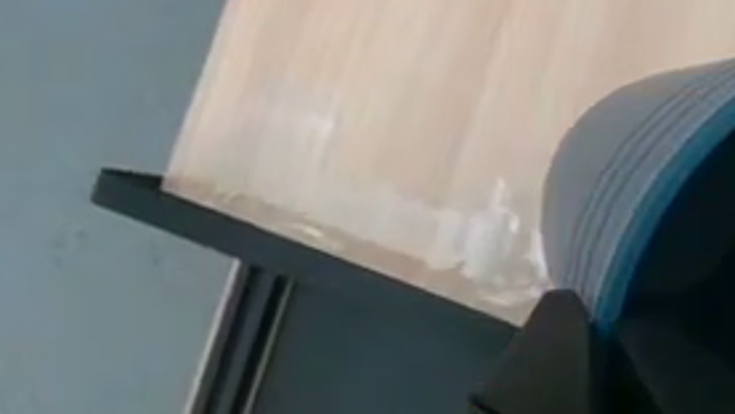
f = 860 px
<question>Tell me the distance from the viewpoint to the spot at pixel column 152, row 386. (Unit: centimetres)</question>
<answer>137.8 centimetres.</answer>
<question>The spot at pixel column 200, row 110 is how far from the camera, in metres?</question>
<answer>0.300 metres.</answer>
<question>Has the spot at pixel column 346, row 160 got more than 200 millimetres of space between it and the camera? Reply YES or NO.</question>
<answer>YES.</answer>
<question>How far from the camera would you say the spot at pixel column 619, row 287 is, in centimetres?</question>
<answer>9.2 centimetres.</answer>
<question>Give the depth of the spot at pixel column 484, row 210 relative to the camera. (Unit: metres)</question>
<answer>0.270 metres.</answer>
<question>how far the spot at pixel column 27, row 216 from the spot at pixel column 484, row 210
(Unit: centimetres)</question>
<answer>130.3 centimetres.</answer>
